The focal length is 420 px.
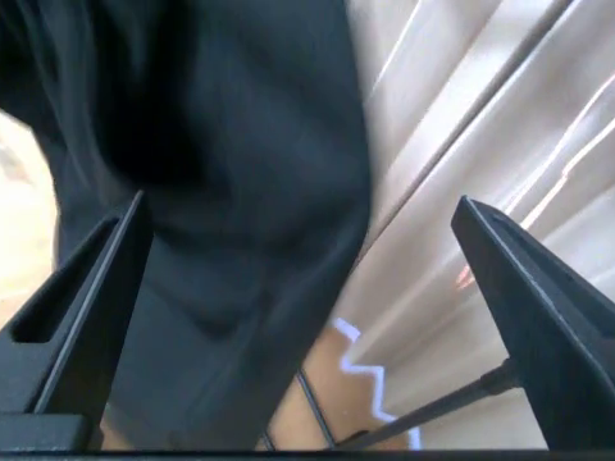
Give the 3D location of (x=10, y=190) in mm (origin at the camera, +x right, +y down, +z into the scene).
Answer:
(-924, -126, 1211)

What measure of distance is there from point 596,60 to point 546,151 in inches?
5.84

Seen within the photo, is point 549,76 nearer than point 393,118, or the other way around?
point 549,76

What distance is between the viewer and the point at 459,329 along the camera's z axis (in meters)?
1.014

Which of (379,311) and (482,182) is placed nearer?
(482,182)

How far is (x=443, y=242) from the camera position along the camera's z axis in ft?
3.133

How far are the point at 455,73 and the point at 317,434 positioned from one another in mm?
932

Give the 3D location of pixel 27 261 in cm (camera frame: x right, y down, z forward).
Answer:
(-79.7, 8.9, 111.3)

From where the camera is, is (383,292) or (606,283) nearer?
(606,283)

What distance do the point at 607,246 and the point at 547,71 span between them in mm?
294

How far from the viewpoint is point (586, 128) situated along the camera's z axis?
0.666m

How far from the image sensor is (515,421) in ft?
3.194

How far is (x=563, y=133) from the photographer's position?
69.5cm

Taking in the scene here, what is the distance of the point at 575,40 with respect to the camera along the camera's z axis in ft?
2.094

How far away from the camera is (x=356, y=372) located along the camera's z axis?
4.094 ft

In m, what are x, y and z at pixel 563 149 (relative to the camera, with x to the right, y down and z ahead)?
(0.410, -0.132, 0.702)

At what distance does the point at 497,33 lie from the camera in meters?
0.723

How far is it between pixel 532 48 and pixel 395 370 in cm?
90.4

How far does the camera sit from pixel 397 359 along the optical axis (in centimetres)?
123.6

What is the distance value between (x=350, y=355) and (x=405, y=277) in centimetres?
32.9

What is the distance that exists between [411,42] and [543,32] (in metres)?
0.260
